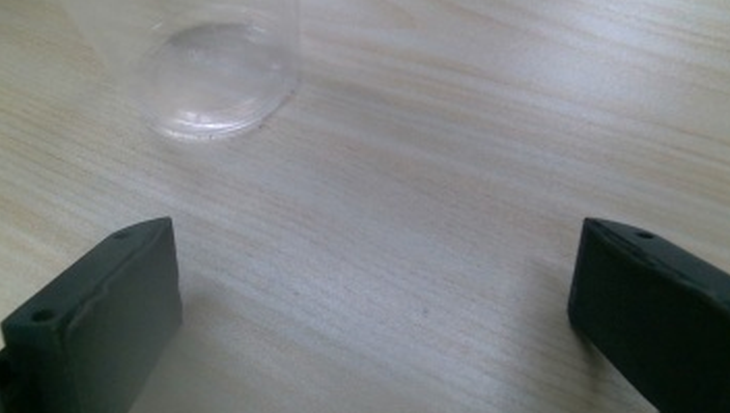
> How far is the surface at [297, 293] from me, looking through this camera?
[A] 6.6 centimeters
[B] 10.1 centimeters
B
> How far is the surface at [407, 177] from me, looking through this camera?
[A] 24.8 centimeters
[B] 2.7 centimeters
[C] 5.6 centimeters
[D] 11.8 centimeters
D
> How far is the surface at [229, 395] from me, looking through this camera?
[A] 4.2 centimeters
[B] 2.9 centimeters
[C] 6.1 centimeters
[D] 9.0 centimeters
D
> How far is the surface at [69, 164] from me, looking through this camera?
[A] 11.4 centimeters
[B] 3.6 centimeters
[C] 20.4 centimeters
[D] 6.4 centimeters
A
